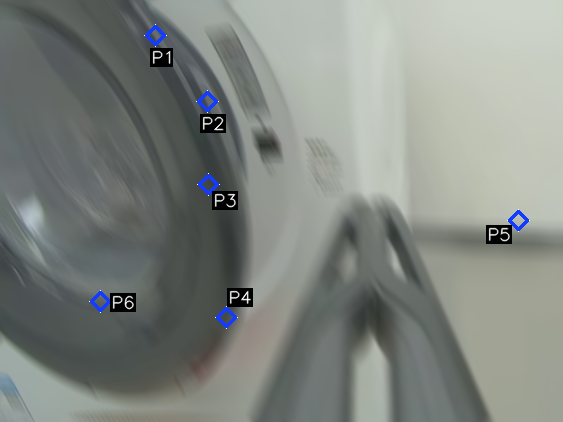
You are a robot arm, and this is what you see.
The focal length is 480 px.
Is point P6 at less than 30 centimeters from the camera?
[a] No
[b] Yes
[a]
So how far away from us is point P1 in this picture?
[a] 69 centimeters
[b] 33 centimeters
[b]
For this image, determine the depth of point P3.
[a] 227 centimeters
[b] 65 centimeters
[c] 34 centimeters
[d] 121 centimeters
[c]
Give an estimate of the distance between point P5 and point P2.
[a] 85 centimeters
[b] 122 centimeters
[a]
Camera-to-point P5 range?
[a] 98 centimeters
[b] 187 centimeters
[a]
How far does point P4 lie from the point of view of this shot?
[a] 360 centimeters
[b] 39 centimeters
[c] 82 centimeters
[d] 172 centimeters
[b]
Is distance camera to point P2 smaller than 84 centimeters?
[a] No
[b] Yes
[b]
